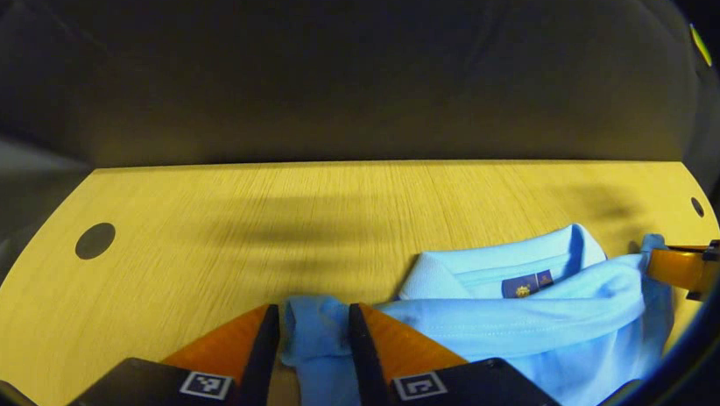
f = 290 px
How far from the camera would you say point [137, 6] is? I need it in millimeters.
About 90 millimeters
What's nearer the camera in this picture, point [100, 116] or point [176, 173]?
Point [100, 116]
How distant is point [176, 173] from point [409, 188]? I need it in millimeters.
About 240 millimeters
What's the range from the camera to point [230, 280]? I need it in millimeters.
About 173 millimeters
